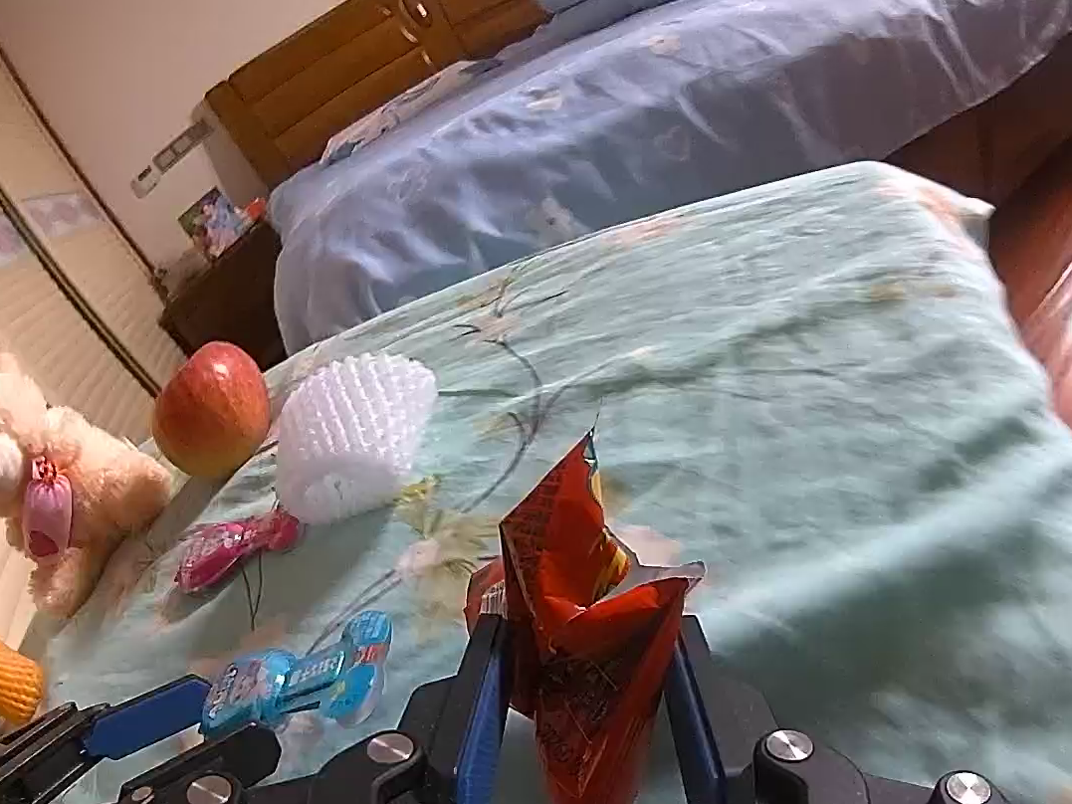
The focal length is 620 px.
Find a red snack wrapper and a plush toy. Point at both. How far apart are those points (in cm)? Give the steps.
Red snack wrapper: pixel (598, 619), depth ~ 10.3 cm
Plush toy: pixel (68, 489), depth ~ 36.0 cm
Difference across the image ~ 40.9 cm
Depth difference = 36.0 - 10.3 = 25.7 cm
Straight-line distance = sqrt(difference across the image**2 + depth difference**2) = sqrt(40.9**2 + 25.7**2) = 48.3 cm
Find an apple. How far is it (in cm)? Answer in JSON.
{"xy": [211, 413], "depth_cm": 33.7}
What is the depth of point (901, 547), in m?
0.132
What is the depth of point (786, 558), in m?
0.153
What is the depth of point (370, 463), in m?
0.228
